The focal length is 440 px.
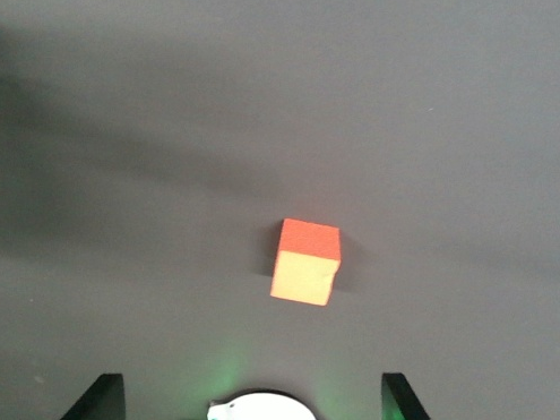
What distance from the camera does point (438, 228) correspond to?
47.0 centimetres

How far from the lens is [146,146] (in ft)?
1.466

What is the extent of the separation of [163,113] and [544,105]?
1.155 ft

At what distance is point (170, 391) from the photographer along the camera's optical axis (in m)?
0.645

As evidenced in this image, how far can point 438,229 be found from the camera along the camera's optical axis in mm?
471

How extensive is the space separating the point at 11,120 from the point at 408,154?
0.400 meters

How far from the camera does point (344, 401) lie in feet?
2.056

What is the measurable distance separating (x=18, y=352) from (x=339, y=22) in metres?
0.624

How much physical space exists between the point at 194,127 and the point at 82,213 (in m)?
0.175

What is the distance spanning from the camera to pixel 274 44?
39.0 cm

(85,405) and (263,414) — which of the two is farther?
(263,414)

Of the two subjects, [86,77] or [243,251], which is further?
[243,251]

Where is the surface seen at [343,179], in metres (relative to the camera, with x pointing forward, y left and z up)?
(0.450, -0.064, 0.031)

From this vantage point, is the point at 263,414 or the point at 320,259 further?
the point at 263,414

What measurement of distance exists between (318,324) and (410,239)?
0.164 metres

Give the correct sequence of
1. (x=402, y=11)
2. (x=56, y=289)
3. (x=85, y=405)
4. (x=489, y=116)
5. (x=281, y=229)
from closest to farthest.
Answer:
(x=85, y=405) < (x=402, y=11) < (x=489, y=116) < (x=281, y=229) < (x=56, y=289)

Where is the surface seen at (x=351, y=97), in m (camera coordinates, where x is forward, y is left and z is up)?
(0.408, -0.065, 0.102)

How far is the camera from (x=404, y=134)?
1.382 feet

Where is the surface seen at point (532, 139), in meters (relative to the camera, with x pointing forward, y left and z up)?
(0.415, -0.237, 0.066)

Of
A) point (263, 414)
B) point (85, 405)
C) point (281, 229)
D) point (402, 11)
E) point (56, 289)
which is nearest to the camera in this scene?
point (85, 405)

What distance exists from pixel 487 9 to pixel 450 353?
0.406 m

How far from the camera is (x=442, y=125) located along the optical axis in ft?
1.360

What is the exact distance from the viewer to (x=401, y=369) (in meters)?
0.585
